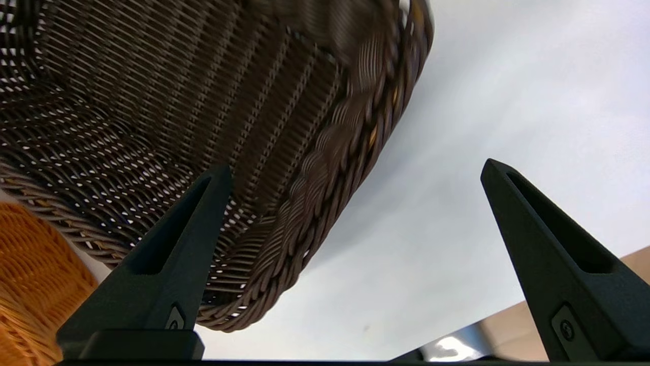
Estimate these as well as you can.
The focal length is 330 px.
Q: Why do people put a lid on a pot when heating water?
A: A lid keeps the heat in, so the water boils faster.
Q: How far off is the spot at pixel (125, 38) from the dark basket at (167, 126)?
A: 7.8 centimetres.
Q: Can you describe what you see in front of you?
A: A dark brown woven basket sits on a white surface between two dark gripper fingers, with part of an orange woven basket at the lower left.
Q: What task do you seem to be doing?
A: Handling a woven basket
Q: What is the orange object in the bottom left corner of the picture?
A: An orange woven basket
